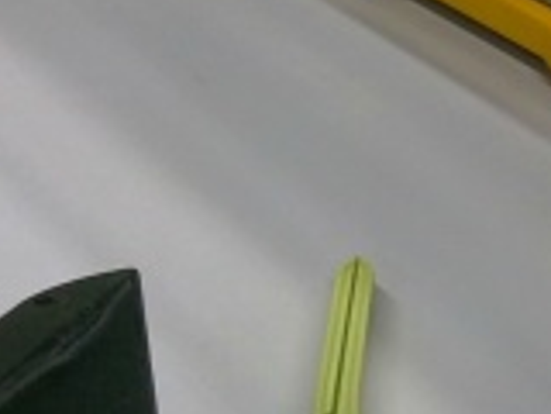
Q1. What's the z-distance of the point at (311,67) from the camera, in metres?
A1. Roughly 0.298 metres

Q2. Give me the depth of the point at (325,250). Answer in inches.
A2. Roughly 9.0 inches

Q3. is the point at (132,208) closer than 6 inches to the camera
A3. No

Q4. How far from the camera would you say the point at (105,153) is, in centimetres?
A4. Roughly 26.2 centimetres

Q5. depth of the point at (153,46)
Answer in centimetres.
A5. Roughly 30.8 centimetres

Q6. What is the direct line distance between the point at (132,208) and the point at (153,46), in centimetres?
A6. Roughly 9.0 centimetres

